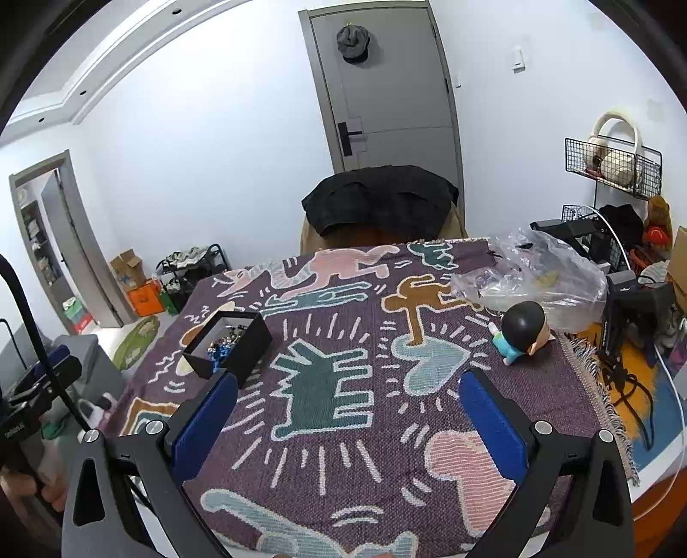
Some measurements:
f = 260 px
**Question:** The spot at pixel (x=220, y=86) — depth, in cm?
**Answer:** 126.5 centimeters

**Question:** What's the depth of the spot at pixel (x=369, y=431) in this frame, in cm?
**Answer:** 27.7 centimeters

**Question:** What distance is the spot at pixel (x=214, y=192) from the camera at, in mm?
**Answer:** 1728 millimeters

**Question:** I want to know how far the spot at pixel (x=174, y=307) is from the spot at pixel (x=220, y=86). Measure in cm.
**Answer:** 193.7 centimeters

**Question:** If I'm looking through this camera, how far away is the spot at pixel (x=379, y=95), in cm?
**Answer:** 134.9 centimeters

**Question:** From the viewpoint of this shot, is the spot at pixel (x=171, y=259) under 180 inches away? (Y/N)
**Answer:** Y

